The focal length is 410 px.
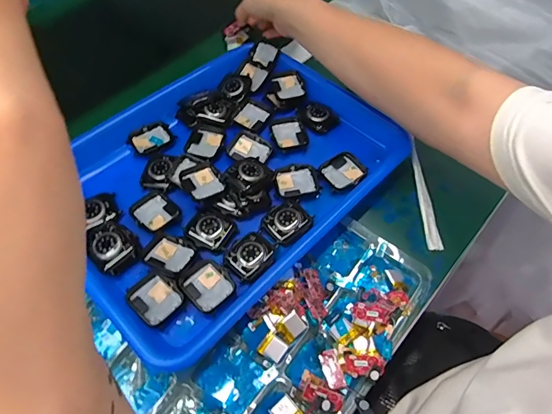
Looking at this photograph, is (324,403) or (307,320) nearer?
(324,403)

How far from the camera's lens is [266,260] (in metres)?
0.35

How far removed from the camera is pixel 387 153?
424 mm

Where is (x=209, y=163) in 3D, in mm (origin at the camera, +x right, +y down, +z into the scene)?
(-66, -43, 401)

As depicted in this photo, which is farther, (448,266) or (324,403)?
(448,266)

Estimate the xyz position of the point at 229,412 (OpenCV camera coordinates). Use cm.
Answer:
(-3.5, 15.4, 30.3)

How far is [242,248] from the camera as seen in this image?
354 mm

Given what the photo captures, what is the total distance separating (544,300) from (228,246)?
1.841 feet

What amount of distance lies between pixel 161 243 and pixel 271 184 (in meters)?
0.12

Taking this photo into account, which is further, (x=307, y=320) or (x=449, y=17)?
(x=449, y=17)

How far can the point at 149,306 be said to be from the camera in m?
0.33

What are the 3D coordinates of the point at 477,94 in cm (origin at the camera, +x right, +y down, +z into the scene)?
(15.6, -8.7, 31.4)

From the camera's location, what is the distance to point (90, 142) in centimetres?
41.0

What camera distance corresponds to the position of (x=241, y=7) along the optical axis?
502 mm

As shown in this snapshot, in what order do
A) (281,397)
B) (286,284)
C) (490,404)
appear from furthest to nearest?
(286,284) → (281,397) → (490,404)

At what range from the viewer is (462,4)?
443mm

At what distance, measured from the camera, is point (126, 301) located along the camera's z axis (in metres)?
0.33

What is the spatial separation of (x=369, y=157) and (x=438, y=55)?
0.12 metres

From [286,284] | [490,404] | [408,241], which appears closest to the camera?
[490,404]

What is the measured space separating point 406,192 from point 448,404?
0.673ft

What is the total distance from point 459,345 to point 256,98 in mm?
361

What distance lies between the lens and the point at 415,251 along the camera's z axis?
38.7cm

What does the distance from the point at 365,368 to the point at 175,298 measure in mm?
162
